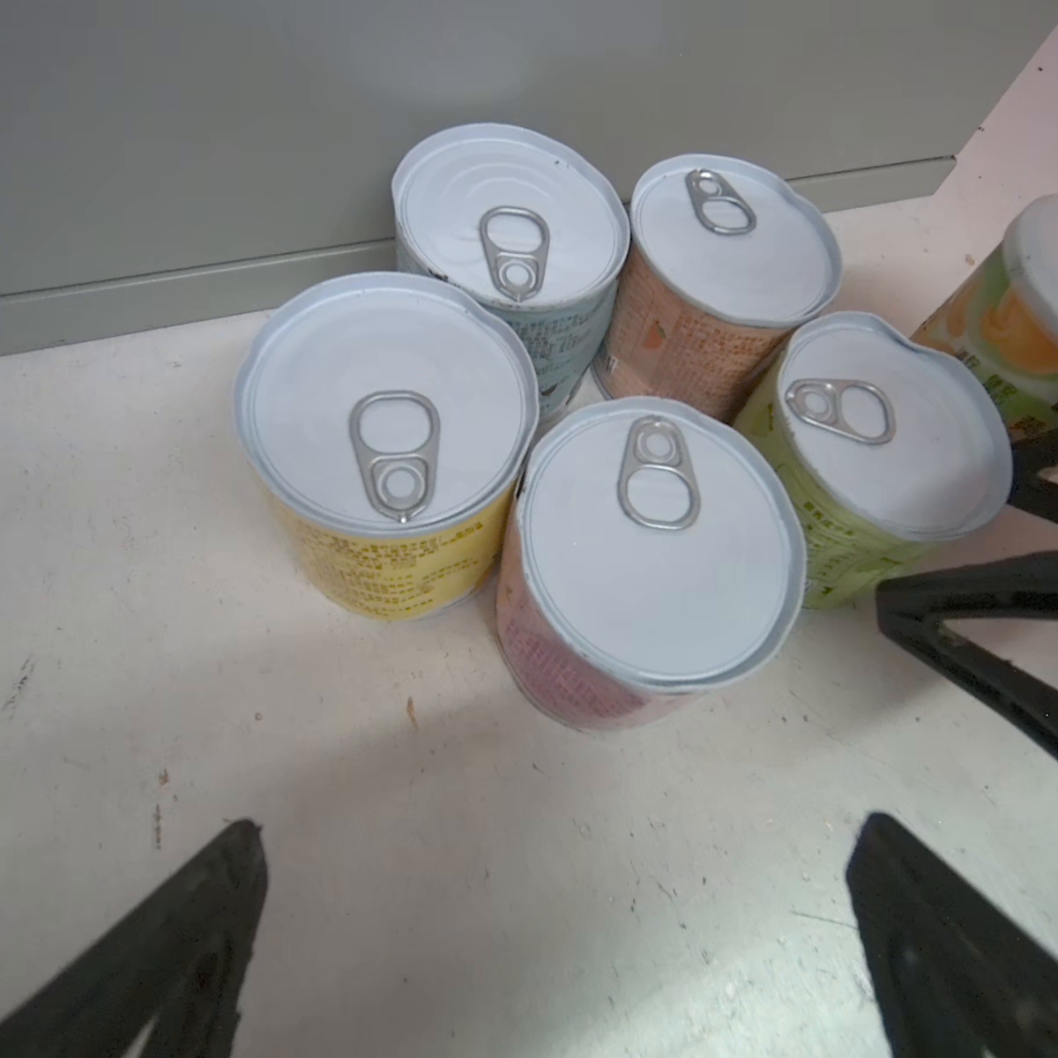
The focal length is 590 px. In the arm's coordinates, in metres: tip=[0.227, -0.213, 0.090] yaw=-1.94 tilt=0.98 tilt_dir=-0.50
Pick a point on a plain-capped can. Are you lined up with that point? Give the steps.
Plain-capped can: pixel (868, 416)
Spot straight below the gripper: (492, 866)
Offset right in the picture ≈ 0.100 m
Offset up in the picture ≈ 0.110 m
Picture right, in the arm's axes = (cos(yaw), sin(yaw)) = (cos(-1.94), sin(-1.94)) = (-0.361, -0.933)
Picture up, in the arm's axes = (-sin(yaw), cos(yaw)) = (0.933, -0.361)
Move = offset right × picture right + offset up × picture up = 0.100 × (-0.361, -0.933) + 0.110 × (0.933, -0.361) = (0.067, -0.133) m
Goal = tip + move = (0.227, -0.213) + (0.067, -0.133) = (0.294, -0.346) m
Distance to move = √(0.067² + (-0.133)²) = 0.149 m
Lined up (within 0.02 m)? 0.149 ≥ 0.02, so no
